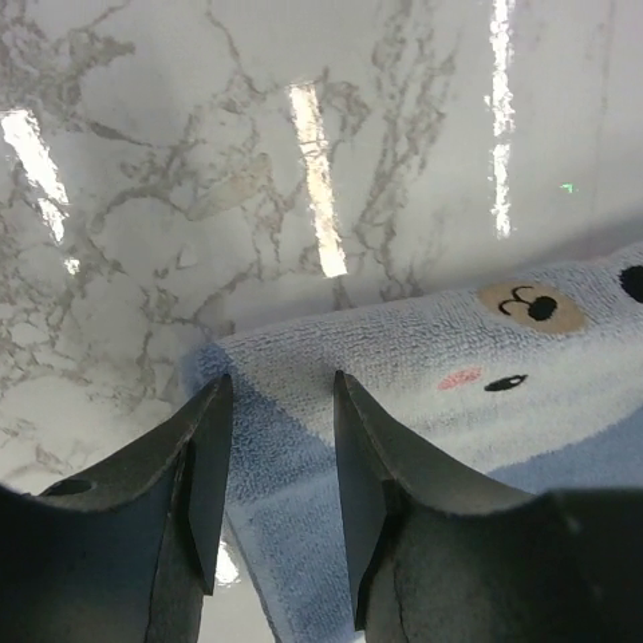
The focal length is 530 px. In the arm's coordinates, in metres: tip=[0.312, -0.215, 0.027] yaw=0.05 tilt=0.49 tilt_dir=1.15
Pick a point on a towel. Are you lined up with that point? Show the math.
Towel: at (556, 375)
Where the gripper would land: (278, 383)
Offset right in the image ≈ 0.090 m
Offset up in the image ≈ -0.006 m
Image right, in the arm's axes = (cos(yaw), sin(yaw)) = (cos(0.05), sin(0.05)) = (0.999, 0.050)
Image up, in the arm's axes = (-sin(yaw), cos(yaw)) = (-0.050, 0.999)
Move = offset right * image right + offset up * image up = 0.090 * (0.999, 0.050) + (-0.006) * (-0.050, 0.999) = (0.090, -0.001) m
Goal = tip + move = (0.312, -0.215) + (0.090, -0.001) = (0.402, -0.216) m
Distance to move = sqrt(0.090^2 + (-0.001)^2) = 0.090 m
Lined up (within 0.02 m)? 0.090 >= 0.02, so no
